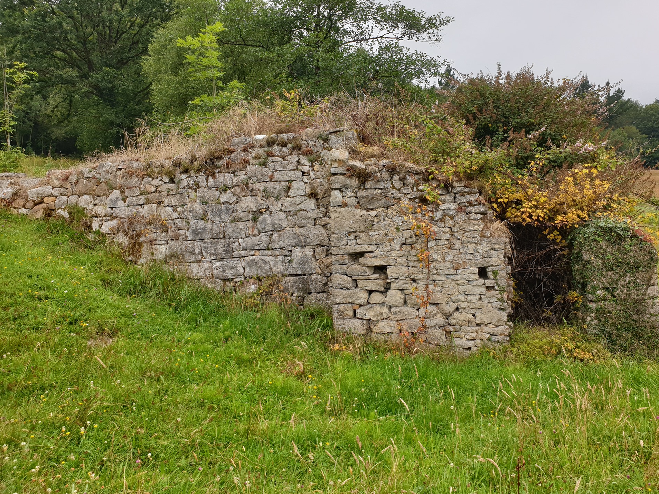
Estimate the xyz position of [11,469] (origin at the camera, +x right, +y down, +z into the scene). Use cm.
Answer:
(-235, 165, 294)

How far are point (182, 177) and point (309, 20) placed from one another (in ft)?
37.1

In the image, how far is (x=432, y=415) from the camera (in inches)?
157

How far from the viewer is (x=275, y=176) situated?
6.80m

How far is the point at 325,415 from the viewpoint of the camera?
4.00 meters

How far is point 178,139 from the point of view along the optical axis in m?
8.28

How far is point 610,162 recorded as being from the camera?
6.37m

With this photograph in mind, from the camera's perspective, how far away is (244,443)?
3.57 meters

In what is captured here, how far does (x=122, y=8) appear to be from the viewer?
23039mm

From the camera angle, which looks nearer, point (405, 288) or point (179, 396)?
point (179, 396)

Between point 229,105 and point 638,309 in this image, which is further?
point 229,105

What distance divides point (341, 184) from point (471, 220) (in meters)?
1.98

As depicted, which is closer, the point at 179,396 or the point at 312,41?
the point at 179,396

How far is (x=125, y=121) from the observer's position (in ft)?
74.6

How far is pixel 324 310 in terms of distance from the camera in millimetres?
6486

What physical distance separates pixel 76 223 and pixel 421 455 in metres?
8.07

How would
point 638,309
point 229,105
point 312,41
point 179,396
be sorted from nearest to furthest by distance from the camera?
point 179,396
point 638,309
point 229,105
point 312,41

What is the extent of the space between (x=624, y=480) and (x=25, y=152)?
85.7 feet

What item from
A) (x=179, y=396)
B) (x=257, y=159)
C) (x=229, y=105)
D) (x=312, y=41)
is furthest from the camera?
(x=312, y=41)

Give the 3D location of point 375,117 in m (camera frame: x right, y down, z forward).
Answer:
(0.88, -2.47, 7.29)

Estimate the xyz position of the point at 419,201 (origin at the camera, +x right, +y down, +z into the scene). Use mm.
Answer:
(1328, -680, 5678)

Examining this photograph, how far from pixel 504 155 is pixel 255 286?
4.63m

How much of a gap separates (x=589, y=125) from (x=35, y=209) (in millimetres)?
11605
